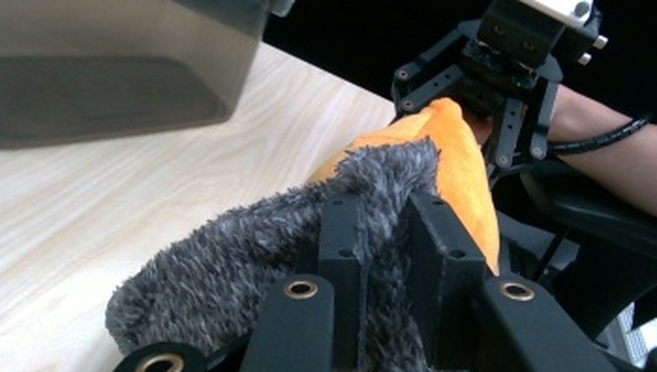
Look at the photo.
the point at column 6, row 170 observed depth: 25.9 centimetres.
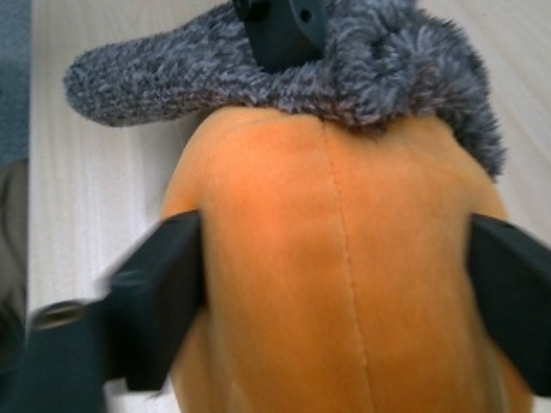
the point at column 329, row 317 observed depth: 7.4 centimetres.
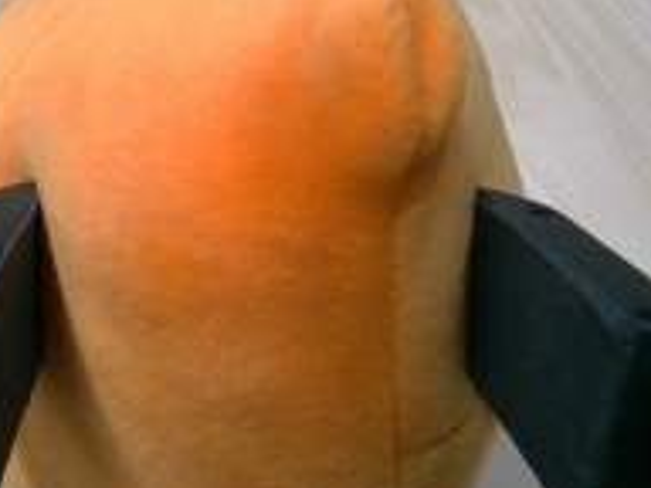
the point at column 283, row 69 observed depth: 6.8 centimetres.
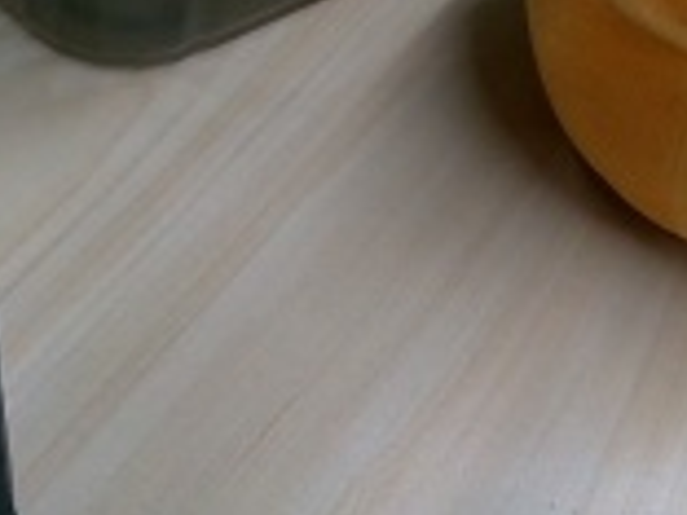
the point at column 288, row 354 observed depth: 18.9 centimetres.
